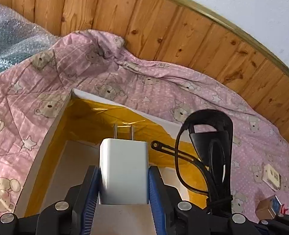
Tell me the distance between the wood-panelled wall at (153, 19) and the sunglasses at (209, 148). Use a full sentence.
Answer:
The sunglasses at (209, 148) lies at a distance from the wood-panelled wall at (153, 19) of about 0.373 m.
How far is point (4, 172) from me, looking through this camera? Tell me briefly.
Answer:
In camera coordinates, point (4, 172) has a depth of 0.205 m.
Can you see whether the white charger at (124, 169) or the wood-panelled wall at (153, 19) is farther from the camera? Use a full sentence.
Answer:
Of the white charger at (124, 169) and the wood-panelled wall at (153, 19), the more remote from the camera is the wood-panelled wall.
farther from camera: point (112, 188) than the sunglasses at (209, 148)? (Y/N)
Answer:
N
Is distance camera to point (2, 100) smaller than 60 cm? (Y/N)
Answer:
Y
